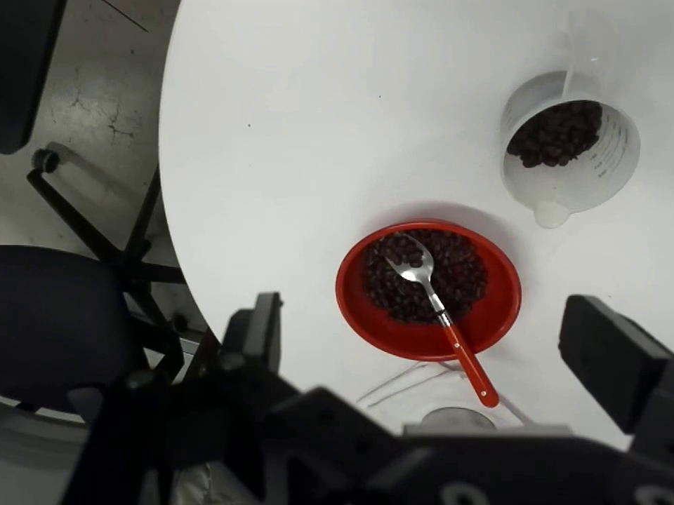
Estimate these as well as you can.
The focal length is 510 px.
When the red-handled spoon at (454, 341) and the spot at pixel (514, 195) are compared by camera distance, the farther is the red-handled spoon at (454, 341).
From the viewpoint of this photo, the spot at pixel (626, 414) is 130 millimeters away.
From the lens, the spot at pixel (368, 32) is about 405 millimeters away.
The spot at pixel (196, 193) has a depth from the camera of 528 millimeters.
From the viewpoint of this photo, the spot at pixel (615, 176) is 383 millimeters away.
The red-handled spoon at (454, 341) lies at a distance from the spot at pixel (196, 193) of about 302 millimeters.
